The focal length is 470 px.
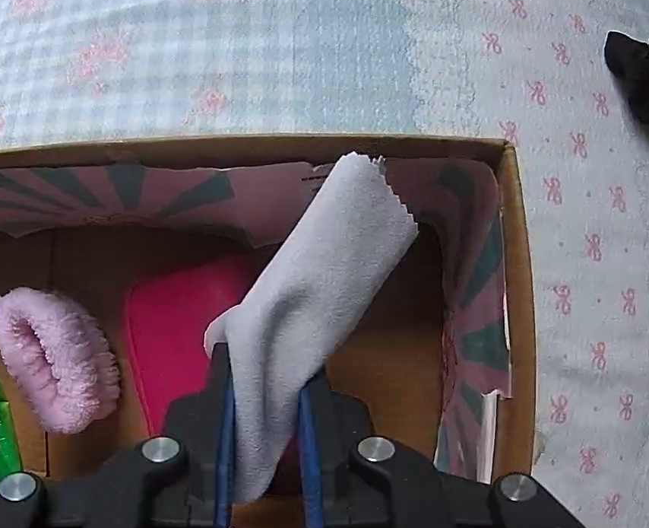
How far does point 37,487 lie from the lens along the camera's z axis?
59mm

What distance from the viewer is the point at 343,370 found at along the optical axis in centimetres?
22.1

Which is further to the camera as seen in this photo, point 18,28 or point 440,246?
point 18,28

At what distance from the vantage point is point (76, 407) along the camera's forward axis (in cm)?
18.3

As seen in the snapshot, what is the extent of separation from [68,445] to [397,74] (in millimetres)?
277

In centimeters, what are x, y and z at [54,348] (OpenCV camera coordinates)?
(-12.2, 4.0, 18.5)

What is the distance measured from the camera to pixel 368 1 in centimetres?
25.0

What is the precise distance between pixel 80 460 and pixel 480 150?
9.65 inches

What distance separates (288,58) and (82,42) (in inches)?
5.63

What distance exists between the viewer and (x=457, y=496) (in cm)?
7.2

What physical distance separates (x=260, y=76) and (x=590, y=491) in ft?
0.983

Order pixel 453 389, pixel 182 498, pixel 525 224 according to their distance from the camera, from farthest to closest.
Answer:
pixel 453 389
pixel 525 224
pixel 182 498

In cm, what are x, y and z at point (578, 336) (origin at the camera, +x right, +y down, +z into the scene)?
(13.6, 3.9, 22.0)

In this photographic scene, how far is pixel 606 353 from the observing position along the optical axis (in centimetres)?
21.8

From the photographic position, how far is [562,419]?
8.44 inches

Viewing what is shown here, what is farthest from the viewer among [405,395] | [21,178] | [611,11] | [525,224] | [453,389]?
[611,11]

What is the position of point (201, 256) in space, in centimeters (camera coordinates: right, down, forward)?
(-6.1, -0.3, 22.7)

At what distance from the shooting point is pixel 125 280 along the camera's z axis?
22.7 cm

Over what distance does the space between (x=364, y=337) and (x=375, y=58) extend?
0.153 meters

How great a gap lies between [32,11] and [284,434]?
34.5cm

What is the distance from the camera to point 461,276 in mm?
192

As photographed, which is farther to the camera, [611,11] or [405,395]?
[611,11]

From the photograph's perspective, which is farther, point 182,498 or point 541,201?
point 541,201
